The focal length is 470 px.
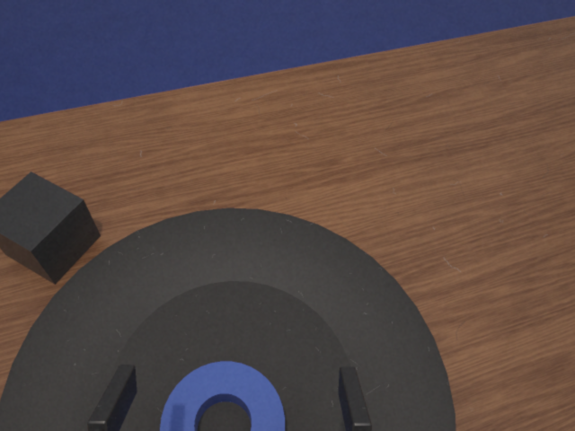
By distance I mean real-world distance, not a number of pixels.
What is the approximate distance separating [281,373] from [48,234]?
0.568 feet

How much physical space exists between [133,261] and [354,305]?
0.514 feet

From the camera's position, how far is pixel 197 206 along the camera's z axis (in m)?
0.373

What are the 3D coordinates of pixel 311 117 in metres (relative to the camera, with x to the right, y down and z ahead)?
(0.022, -0.092, 0.441)

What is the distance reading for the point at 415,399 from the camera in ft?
0.944

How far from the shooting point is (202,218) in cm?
34.9

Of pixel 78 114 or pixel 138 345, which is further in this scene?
pixel 78 114

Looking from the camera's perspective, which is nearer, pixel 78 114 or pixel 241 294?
pixel 241 294

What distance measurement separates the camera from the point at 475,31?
1977mm

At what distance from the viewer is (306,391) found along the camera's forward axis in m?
0.293

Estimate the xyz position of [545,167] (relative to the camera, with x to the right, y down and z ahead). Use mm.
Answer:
(231, -43, 425)

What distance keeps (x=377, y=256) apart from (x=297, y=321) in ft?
0.276

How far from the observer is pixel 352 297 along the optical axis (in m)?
0.325

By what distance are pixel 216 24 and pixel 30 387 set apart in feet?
6.023

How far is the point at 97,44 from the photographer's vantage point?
176.1 centimetres

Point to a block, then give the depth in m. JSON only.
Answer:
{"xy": [40, 226], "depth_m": 0.297}

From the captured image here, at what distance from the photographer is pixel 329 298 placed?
12.86 inches

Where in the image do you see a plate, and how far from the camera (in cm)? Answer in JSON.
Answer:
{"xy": [230, 311], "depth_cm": 32.0}

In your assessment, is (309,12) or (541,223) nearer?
(541,223)
